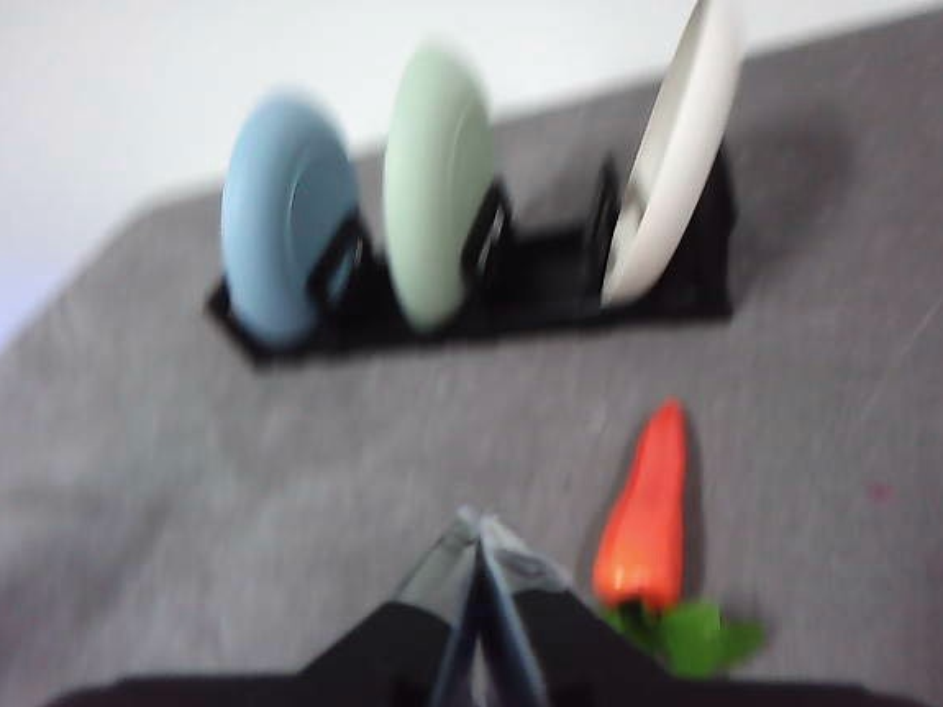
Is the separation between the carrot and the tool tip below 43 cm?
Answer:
Yes
